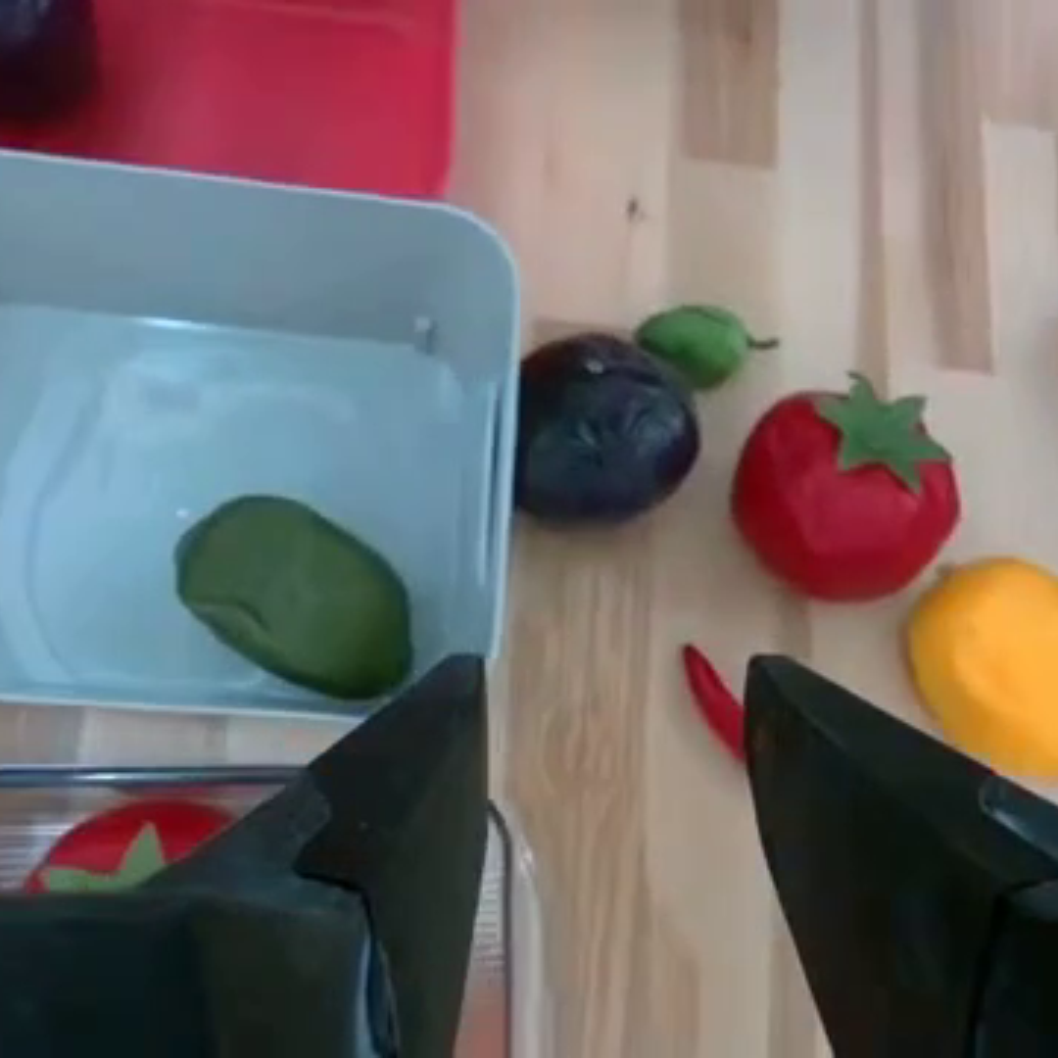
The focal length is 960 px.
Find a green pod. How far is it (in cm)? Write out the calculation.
Position in the image: (289, 586)
Edges: (258, 662), (345, 532)
Size in the image = √((345 − 258)² + (662 − 532)²) = 156 px
Physical size ≈ 4.3 cm
Distance = focal length × physical size / size in the image = 960 × 4.3 / 156 = 26.5 cm
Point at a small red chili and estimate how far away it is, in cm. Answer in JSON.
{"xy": [718, 706], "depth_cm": 31.2}
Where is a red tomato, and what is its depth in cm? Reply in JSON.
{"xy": [124, 841], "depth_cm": 24.2}
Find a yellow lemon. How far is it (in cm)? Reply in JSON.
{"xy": [1006, 636], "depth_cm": 28.7}
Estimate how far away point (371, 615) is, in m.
0.263
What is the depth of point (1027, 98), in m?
0.390
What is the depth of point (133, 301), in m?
0.304
